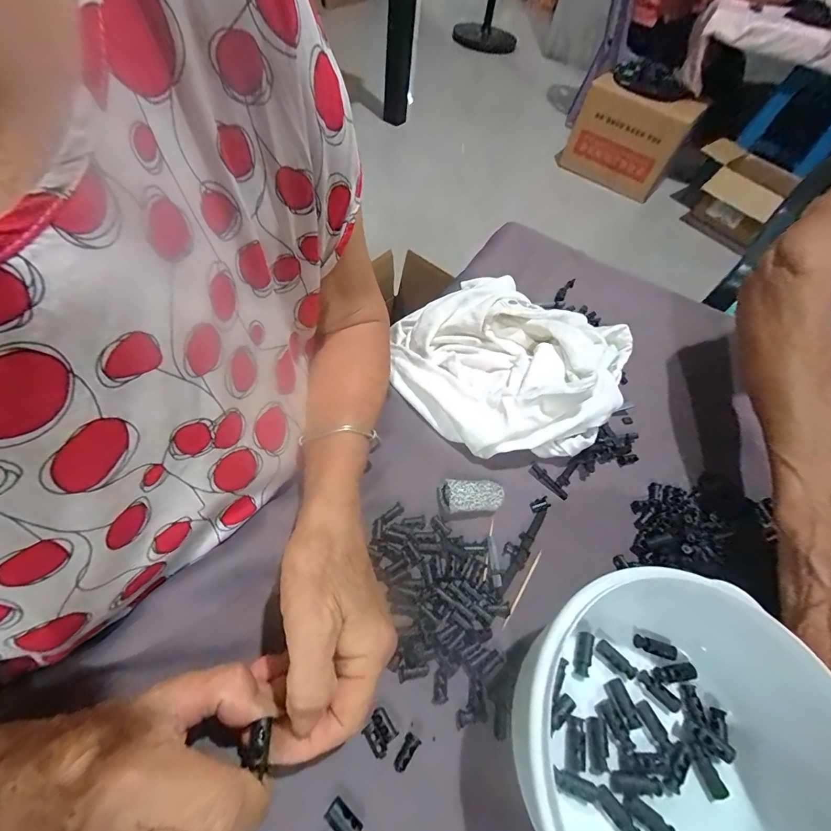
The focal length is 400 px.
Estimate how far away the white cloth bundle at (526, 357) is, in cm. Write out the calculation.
Edge pixels: (390, 351), (632, 351)
Real span: about 21.3 cm
Span in the image = 632 - 390 = 242 px
Distance from the camera = focal length * real span / span in the image = 400 * 21.3 / 242 = 35.2 cm
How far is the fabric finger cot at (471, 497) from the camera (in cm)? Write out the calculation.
Edge pixels: (438, 497), (504, 497)
Real span: about 5.0 cm
Span in the image = 504 - 438 = 66 px
Distance from the camera = focal length * real span / span in the image = 400 * 5.0 / 66 = 30.3 cm
